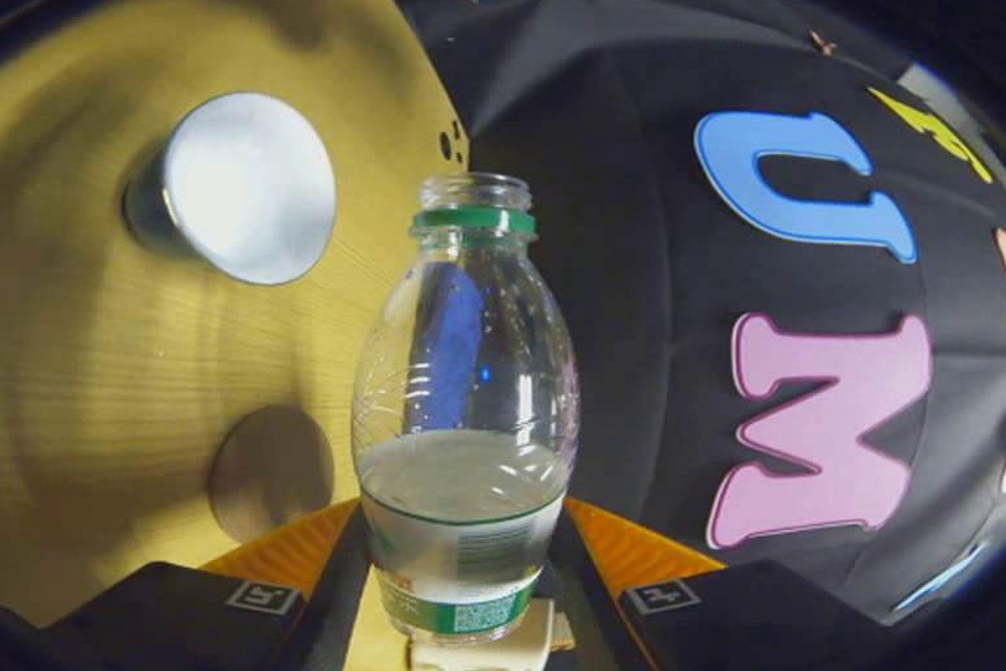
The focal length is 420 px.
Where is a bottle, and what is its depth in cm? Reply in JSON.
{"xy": [465, 419], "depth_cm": 9.9}
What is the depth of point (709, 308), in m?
0.511
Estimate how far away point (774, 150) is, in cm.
38.8
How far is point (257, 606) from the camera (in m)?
0.063
